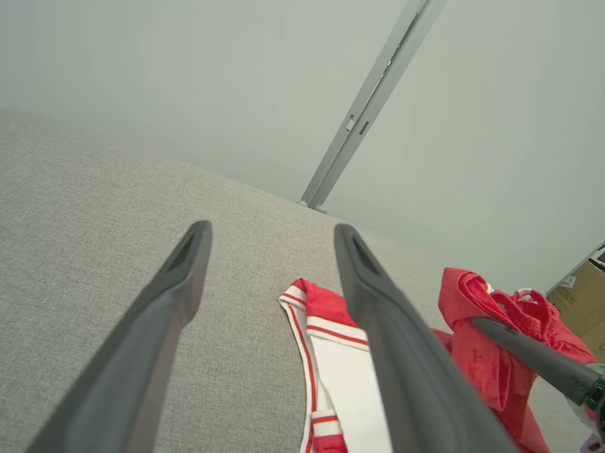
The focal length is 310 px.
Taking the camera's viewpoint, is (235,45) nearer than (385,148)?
Yes

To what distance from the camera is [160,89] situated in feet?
2.06

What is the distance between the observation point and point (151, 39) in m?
0.57

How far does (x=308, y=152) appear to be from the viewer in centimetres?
76.7

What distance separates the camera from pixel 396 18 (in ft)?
2.10

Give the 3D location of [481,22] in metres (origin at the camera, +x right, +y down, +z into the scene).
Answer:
(0.386, -0.442, 0.682)

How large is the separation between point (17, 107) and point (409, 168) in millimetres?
952

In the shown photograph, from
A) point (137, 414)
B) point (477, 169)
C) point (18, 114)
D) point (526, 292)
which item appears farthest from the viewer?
point (477, 169)

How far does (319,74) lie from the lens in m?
0.67

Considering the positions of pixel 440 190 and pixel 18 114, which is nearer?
pixel 18 114

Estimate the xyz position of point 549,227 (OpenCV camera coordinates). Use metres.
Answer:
(0.750, 0.002, 1.014)

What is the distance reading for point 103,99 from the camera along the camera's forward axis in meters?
0.62

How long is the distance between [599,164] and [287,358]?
3.643 feet

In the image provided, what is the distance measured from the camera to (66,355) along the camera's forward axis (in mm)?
179

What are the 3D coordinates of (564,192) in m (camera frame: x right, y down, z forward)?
(0.754, -0.098, 0.955)

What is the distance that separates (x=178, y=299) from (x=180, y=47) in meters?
0.69

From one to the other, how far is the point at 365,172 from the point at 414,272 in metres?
0.39

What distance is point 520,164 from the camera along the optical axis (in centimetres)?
88.4

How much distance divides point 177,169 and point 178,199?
90 millimetres

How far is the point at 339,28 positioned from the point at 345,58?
0.06 m

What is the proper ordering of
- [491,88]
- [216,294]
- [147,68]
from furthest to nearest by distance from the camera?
[491,88] > [147,68] > [216,294]

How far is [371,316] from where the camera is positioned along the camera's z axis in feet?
0.26
